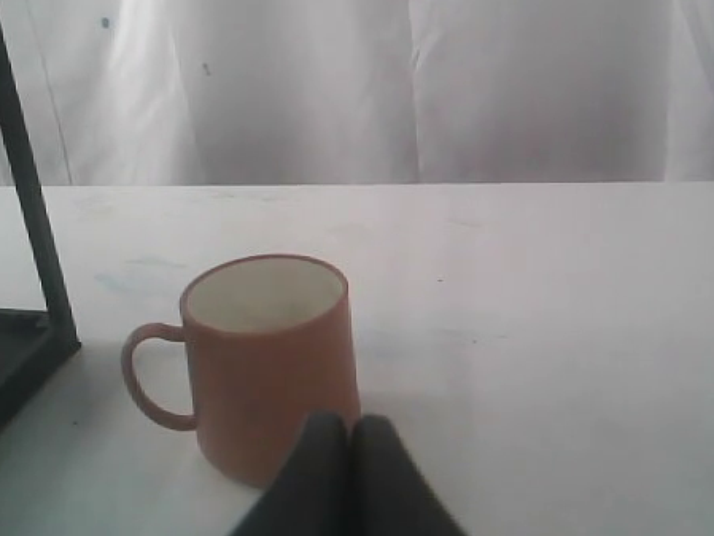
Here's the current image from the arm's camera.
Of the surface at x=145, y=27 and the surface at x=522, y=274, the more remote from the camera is the surface at x=145, y=27.
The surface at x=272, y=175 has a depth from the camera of eighty-five centimetres.
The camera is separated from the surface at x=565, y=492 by thirty-eight centimetres.
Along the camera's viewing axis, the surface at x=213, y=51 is eighty centimetres out.
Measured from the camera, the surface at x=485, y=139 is eighty centimetres away.
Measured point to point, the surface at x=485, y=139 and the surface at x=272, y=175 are twenty-three centimetres apart.
